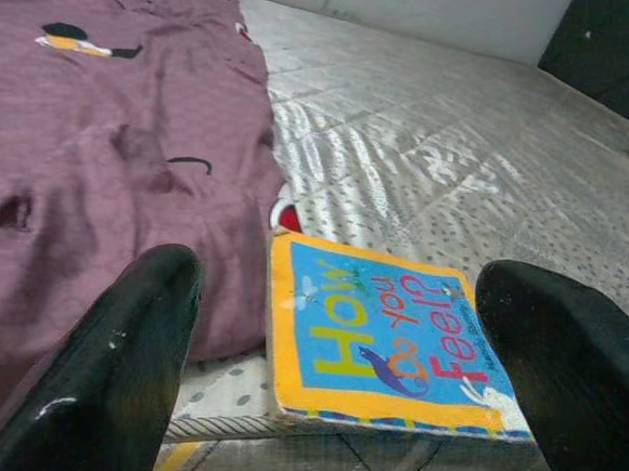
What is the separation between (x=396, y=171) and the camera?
55.4 centimetres

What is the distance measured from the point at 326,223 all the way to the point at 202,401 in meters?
0.220

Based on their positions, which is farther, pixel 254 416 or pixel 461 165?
pixel 461 165

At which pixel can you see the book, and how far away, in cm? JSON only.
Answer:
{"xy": [383, 347], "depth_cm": 28.7}

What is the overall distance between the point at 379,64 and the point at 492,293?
98.9 centimetres

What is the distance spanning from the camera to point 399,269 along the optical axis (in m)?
0.373

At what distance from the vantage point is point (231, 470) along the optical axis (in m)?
0.228

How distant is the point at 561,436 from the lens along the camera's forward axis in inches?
2.84

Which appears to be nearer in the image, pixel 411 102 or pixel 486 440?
pixel 486 440

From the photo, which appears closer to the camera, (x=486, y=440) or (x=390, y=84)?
(x=486, y=440)

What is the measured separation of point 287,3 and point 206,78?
0.863 m

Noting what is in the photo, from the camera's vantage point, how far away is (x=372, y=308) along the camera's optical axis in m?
0.317

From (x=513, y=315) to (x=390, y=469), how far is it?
20.8cm

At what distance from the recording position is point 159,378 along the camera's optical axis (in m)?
0.076

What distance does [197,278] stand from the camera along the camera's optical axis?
9.9cm

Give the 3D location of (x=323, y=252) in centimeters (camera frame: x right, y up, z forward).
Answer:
(0.7, -1.4, 35.0)

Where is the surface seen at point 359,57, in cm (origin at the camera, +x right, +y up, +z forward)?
(10.1, 39.9, 99.6)

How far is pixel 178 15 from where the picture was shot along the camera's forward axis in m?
0.798
